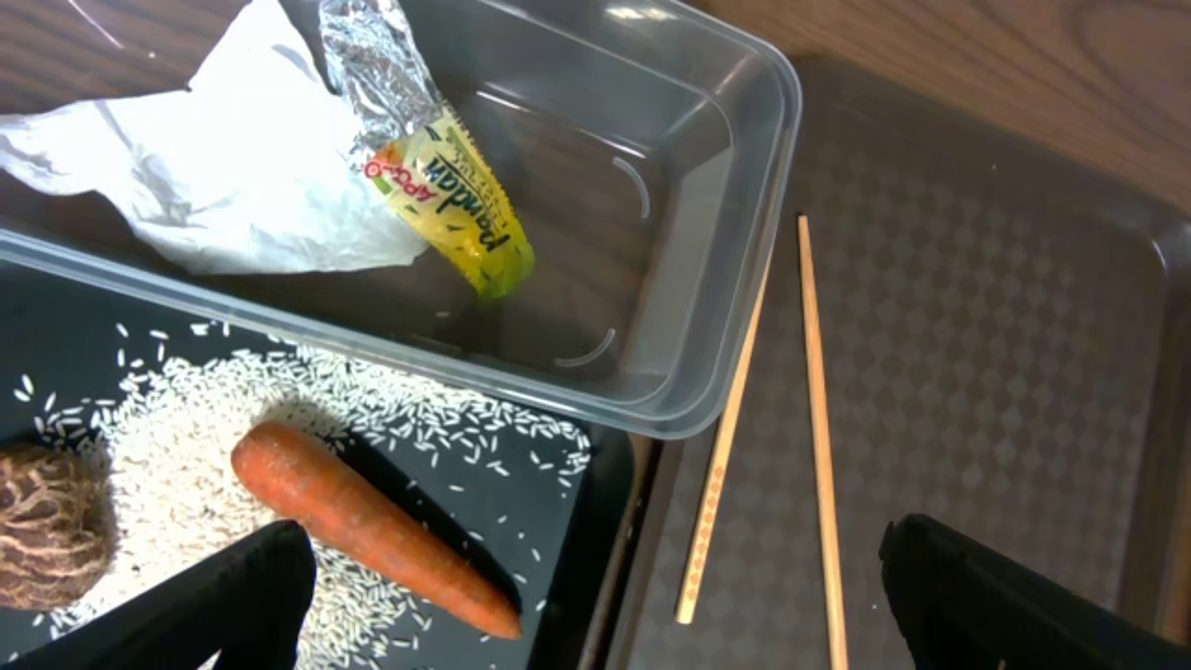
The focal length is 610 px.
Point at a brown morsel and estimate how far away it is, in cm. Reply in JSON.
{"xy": [45, 531], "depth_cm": 20.5}
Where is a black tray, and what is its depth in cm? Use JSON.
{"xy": [557, 540], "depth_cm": 26.8}
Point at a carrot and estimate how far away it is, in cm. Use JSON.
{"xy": [373, 557], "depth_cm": 23.0}
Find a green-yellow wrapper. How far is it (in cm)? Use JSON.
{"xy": [438, 177], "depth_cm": 23.3}
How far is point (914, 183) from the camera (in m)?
0.318
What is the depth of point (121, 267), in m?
0.150
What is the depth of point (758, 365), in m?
0.293
